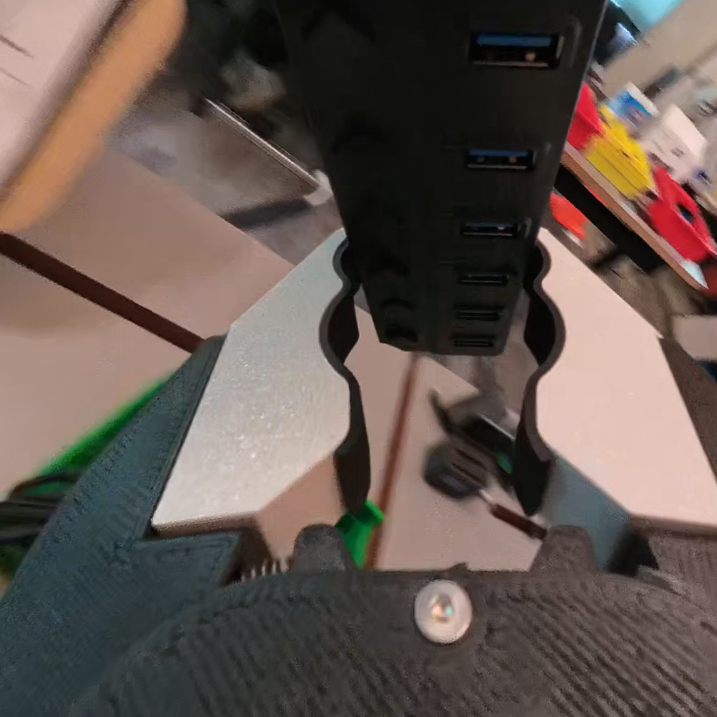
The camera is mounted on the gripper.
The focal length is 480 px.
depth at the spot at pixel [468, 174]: 86 millimetres
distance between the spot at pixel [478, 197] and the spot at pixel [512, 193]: 7 millimetres
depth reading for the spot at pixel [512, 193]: 89 millimetres
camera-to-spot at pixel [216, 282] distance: 570 millimetres
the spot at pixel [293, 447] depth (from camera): 76 millimetres
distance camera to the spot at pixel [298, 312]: 100 millimetres
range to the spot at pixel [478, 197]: 92 millimetres
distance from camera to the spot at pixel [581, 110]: 1393 millimetres
